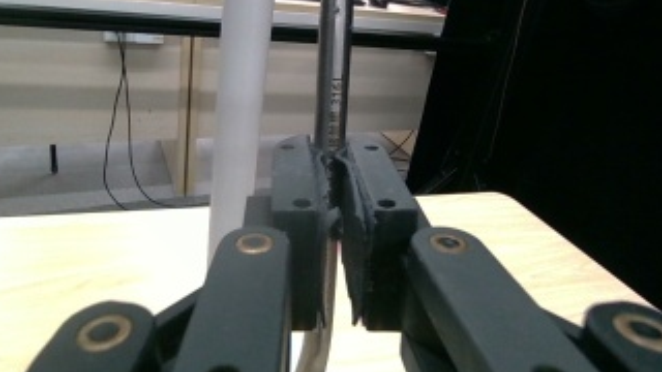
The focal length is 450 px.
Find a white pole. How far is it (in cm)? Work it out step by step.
Location: (247, 52)
Edges: (221, 78), (264, 81)
Size in pixels = √((264 - 221)² + (81 - 78)²) = 43 px
Actual size ≈ 1.7 cm
Depth = focal length × actual size / size in pixels = 450 × 1.7 / 43 = 17.8 cm
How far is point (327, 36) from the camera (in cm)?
9.9
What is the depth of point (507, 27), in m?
1.254
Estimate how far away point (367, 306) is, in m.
0.082
